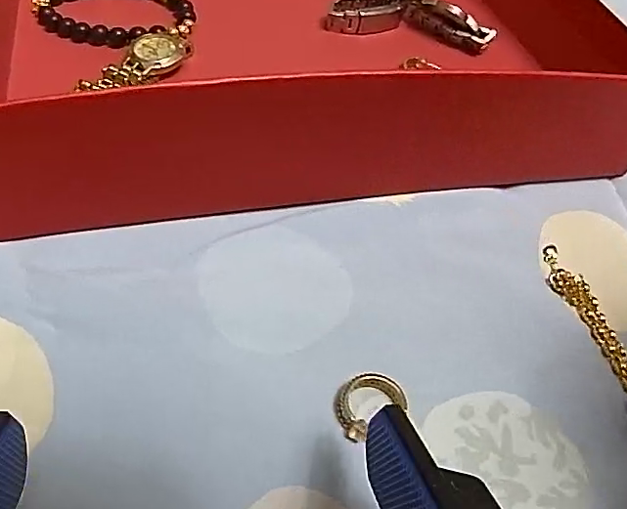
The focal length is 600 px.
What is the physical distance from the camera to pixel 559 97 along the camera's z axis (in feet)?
0.594

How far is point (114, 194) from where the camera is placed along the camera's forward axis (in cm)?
16.1

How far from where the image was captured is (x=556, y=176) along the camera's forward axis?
21.6 centimetres

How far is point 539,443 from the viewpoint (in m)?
0.153

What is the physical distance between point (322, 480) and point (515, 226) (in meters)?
0.112

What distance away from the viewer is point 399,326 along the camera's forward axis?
0.168 meters

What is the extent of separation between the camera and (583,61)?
9.45 inches

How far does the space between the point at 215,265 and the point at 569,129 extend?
129mm

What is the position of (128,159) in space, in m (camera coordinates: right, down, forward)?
(-0.048, -0.025, 0.152)

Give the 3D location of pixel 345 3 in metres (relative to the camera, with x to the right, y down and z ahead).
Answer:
(0.018, -0.113, 0.259)

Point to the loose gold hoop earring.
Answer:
(368, 400)

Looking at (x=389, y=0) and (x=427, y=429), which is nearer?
(x=427, y=429)

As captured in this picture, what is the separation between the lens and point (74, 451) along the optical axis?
130 mm

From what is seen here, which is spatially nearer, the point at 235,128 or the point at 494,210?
the point at 235,128

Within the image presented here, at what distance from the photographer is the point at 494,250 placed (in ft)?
0.632

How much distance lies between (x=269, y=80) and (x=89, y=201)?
61mm

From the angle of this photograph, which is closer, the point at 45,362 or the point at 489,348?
the point at 45,362

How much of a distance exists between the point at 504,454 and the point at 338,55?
0.561 ft
